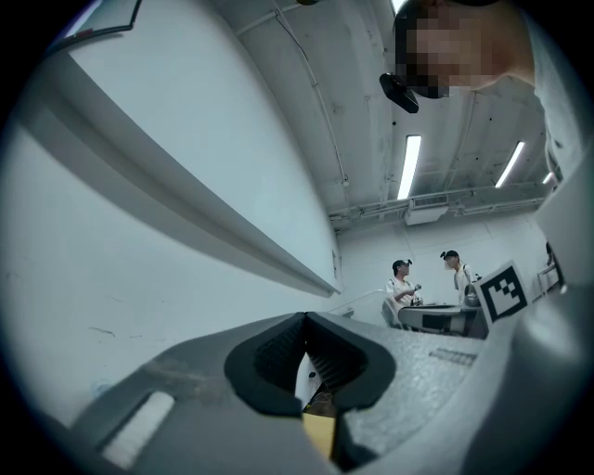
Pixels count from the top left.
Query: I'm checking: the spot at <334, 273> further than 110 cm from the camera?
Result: yes
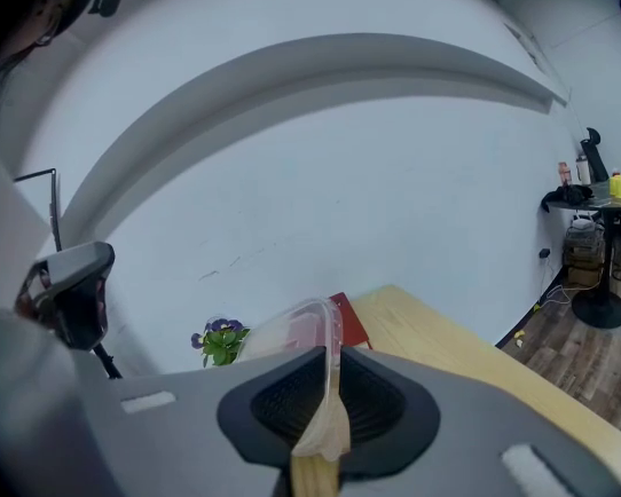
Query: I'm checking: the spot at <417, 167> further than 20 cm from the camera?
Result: yes
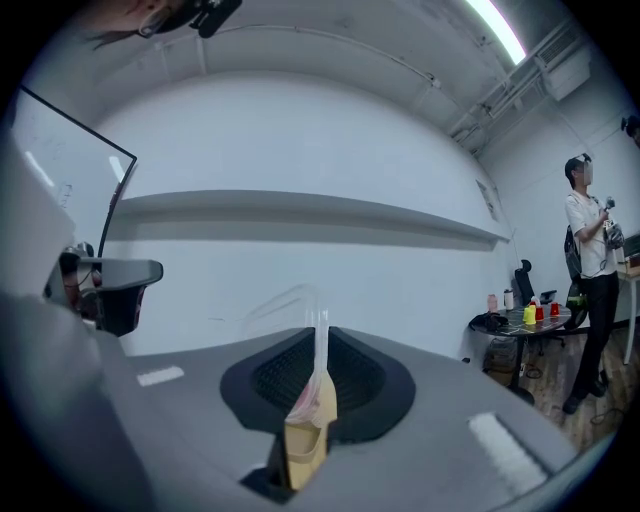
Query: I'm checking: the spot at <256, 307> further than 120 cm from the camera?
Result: no
